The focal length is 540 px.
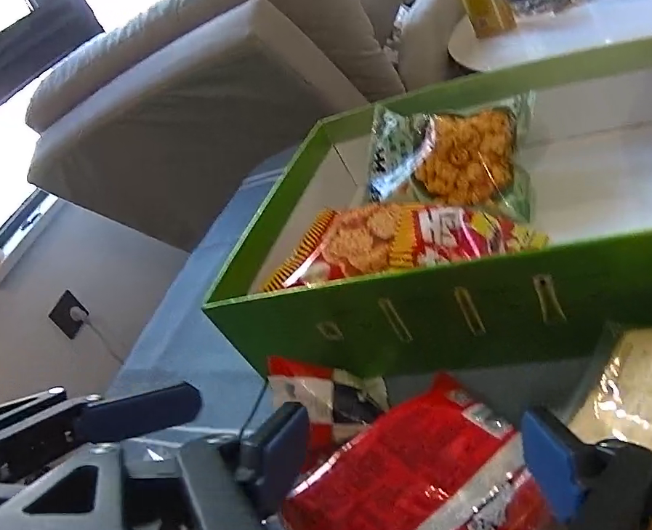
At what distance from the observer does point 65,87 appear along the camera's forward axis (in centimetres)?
75.7

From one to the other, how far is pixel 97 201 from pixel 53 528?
0.923 metres

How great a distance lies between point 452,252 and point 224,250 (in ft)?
0.914

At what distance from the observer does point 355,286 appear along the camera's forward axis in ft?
0.798

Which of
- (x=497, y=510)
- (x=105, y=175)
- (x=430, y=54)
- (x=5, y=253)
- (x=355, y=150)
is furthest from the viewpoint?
(x=5, y=253)

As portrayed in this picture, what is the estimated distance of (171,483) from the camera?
0.295ft

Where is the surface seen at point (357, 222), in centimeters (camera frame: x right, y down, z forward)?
(1.7, -2.3, 29.5)

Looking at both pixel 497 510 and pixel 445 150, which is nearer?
pixel 497 510

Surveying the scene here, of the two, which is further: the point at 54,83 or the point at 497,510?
the point at 54,83

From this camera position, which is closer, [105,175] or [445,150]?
[445,150]

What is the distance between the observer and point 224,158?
763 millimetres

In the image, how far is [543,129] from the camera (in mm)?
364

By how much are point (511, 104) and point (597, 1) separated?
0.747 meters

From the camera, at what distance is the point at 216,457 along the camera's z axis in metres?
0.094

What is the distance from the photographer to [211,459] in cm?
9.3

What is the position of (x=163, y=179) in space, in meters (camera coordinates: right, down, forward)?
(-0.261, -0.134, 0.826)

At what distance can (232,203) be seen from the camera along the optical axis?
1.877ft

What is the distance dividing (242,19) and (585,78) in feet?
1.286

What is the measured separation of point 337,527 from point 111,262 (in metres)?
1.261

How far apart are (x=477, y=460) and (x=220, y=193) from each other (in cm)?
74.6

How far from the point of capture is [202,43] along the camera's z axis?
0.591m

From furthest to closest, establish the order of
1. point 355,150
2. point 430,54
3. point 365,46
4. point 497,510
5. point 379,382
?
point 430,54, point 365,46, point 355,150, point 379,382, point 497,510

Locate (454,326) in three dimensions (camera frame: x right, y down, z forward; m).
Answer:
(0.058, 0.028, 0.239)
